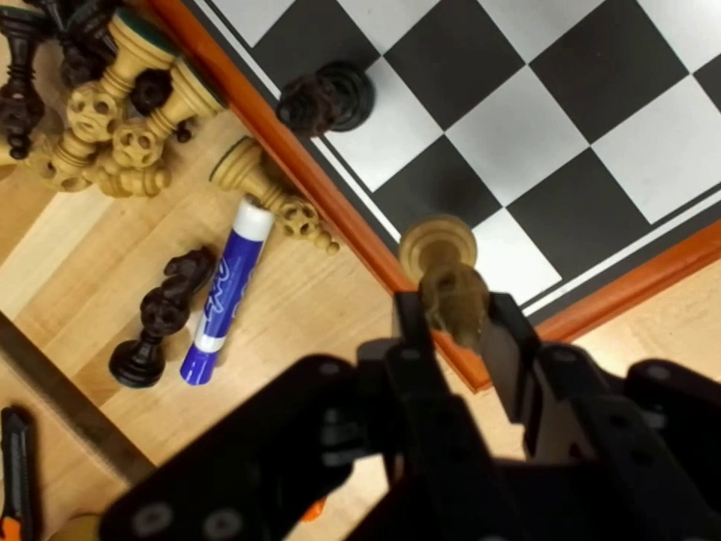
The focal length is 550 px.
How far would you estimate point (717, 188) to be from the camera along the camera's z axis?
0.206 meters

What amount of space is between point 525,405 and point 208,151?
203 millimetres

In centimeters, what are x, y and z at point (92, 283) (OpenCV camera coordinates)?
(-15.8, 0.8, 32.4)

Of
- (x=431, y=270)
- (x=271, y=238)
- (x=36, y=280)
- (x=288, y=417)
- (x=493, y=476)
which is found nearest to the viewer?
(x=493, y=476)

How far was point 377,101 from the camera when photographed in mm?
226

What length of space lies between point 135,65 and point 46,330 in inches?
7.67

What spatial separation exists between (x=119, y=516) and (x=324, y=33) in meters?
0.195

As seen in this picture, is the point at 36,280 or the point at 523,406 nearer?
the point at 523,406

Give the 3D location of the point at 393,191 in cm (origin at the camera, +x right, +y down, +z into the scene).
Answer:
(1.4, -3.4, 23.8)

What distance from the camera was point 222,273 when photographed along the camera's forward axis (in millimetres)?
281

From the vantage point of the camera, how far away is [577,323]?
0.241 m

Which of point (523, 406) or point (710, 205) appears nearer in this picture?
point (523, 406)

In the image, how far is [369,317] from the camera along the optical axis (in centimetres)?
28.6

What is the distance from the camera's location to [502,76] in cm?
21.1

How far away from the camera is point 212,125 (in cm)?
26.8

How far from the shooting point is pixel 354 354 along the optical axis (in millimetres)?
296

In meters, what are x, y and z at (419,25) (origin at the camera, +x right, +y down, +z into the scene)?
(0.023, -0.094, 0.213)

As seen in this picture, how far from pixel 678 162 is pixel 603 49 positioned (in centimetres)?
5.1

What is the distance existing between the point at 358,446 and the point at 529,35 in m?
0.164

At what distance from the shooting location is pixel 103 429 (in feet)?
1.250

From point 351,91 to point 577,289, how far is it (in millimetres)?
124

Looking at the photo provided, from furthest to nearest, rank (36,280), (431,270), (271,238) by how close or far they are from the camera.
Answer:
(36,280) > (271,238) > (431,270)

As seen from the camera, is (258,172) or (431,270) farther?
(258,172)
